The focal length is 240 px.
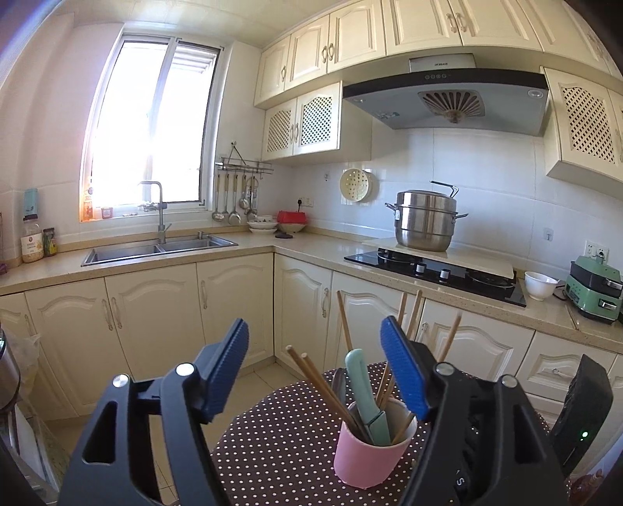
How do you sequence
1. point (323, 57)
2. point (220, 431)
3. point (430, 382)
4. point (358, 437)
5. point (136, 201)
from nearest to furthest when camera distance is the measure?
point (430, 382)
point (358, 437)
point (220, 431)
point (323, 57)
point (136, 201)

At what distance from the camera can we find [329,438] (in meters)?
0.280

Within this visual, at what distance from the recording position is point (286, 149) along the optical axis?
1.503 m

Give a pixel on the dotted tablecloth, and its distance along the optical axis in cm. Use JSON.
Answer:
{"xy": [280, 440], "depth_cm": 27.2}

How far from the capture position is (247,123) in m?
1.539

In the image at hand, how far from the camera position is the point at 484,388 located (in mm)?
64

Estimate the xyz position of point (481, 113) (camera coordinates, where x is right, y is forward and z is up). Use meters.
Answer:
(0.788, 0.757, 0.690)

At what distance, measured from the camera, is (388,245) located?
1011 mm

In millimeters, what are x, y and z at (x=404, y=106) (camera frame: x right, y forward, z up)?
(441, 923, 748)

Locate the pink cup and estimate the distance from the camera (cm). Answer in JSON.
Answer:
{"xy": [366, 454], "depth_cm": 17.7}

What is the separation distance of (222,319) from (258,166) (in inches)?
45.98

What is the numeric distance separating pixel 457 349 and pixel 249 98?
6.536 feet

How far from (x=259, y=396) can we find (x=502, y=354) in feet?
3.790

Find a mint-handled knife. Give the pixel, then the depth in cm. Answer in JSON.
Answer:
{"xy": [366, 393], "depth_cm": 21.9}

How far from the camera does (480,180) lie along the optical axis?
96.8 centimetres

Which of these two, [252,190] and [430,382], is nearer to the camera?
[430,382]

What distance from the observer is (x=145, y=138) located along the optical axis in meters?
1.117

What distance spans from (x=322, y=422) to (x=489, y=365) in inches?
24.35

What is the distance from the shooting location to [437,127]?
1.074 m
